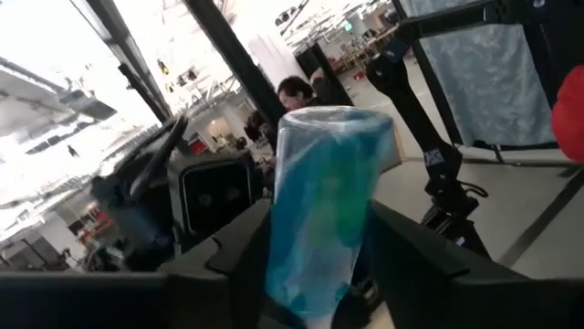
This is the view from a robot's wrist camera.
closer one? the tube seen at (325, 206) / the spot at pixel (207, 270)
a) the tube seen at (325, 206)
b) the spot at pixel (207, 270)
b) the spot at pixel (207, 270)
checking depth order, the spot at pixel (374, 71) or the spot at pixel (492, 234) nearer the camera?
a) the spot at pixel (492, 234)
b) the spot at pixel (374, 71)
b) the spot at pixel (374, 71)
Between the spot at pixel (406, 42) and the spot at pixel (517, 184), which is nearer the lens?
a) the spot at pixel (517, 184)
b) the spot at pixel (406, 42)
b) the spot at pixel (406, 42)
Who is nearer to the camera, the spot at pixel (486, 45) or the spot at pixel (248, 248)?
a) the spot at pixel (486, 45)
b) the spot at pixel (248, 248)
b) the spot at pixel (248, 248)
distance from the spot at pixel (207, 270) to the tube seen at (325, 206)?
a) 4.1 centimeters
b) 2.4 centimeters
a) 4.1 centimeters
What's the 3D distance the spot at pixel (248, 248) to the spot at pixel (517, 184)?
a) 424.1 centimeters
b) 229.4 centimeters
b) 229.4 centimeters
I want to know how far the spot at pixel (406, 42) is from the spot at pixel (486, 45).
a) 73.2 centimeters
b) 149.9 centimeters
b) 149.9 centimeters
